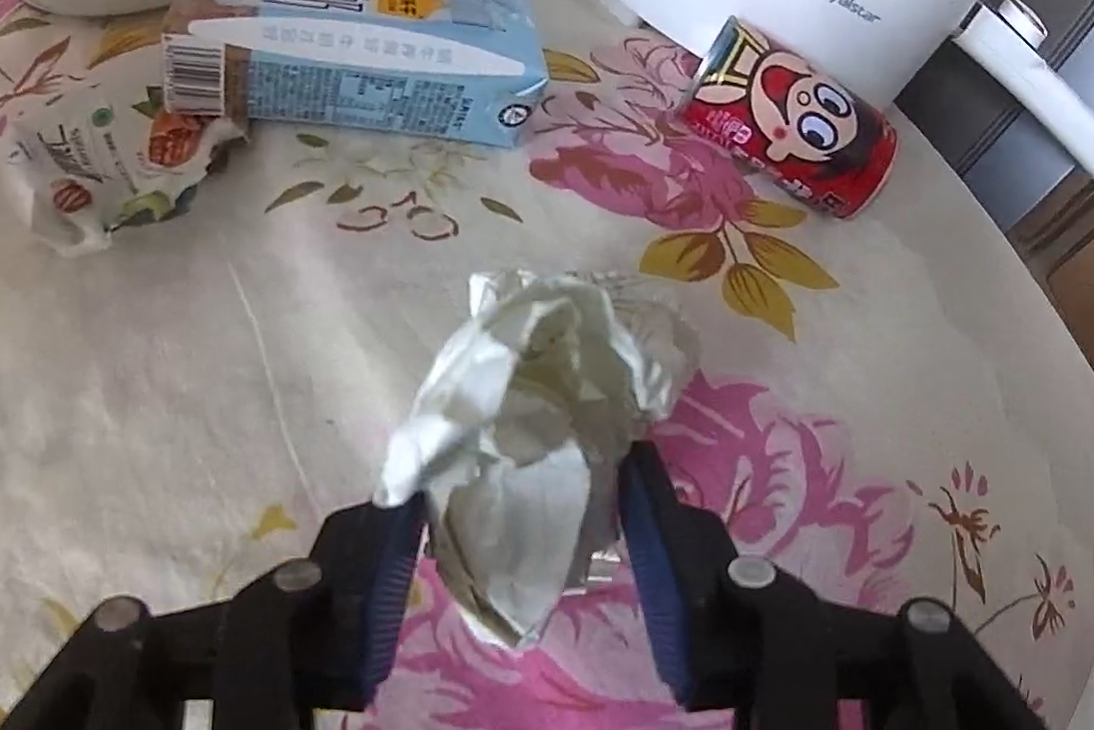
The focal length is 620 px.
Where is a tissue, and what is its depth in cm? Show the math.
Location: (534, 400)
Edge pixels: (422, 383), (616, 481)
Size in pixels = √((616 - 422)² + (481 - 383)²) = 217 px
Real size ≈ 4.1 cm
Distance from the camera = focal length × real size / size in pixels = 620 × 4.1 / 217 = 11.7 cm
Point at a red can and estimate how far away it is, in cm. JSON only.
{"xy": [761, 99], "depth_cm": 20.7}
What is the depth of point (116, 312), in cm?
13.7
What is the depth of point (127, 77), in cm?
17.4
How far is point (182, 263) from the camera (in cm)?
15.0
